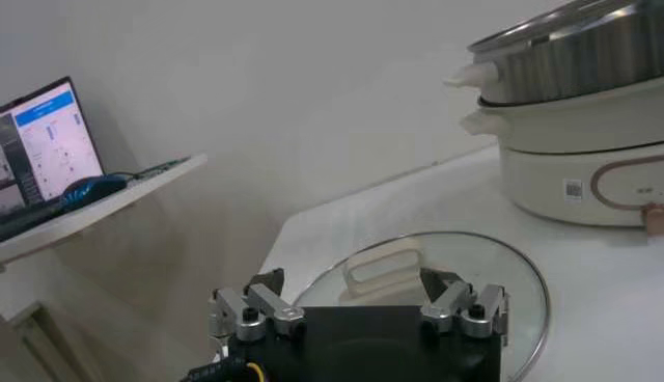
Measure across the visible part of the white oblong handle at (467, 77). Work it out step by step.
Actual size ≈ 5.6 cm
Endpoints: (447, 85), (497, 68)
Apparent size = √((497 - 447)² + (85 - 68)²) = 53 px
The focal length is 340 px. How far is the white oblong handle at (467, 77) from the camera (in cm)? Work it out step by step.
Distance from the camera = focal length × actual size / apparent size = 340 × 5.6 / 53 = 35.9 cm
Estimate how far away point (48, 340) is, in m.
1.047
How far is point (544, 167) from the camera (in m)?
0.367
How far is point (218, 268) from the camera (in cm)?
89.7
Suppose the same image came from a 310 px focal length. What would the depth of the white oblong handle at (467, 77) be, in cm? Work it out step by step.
Distance from the camera = focal length × actual size / apparent size = 310 × 5.6 / 53 = 32.8 cm
